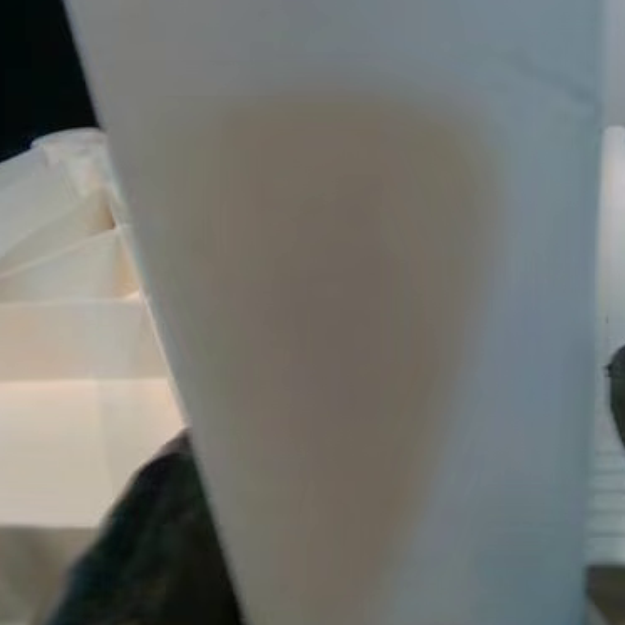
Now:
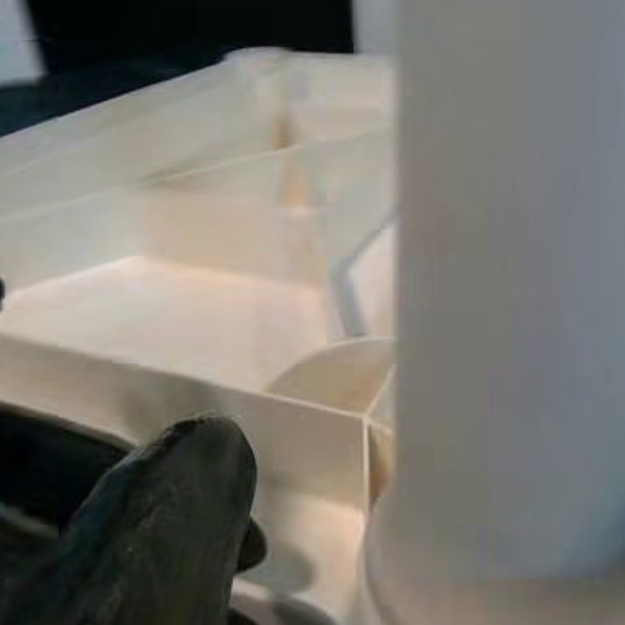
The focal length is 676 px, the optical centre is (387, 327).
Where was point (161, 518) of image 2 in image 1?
on the gripper
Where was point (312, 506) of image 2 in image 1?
out of view
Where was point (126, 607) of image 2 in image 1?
on the gripper
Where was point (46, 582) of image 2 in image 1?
on the gripper
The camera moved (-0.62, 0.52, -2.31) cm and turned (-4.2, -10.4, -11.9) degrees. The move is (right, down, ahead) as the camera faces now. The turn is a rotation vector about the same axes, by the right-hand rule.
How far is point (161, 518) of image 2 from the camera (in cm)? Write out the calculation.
In image 1: it moves with the camera, so can't triangulate
Depth ≈ 6.9 cm
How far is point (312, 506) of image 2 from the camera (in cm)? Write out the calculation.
In image 1: out of view, so can't triangulate
Depth ≈ 16.8 cm
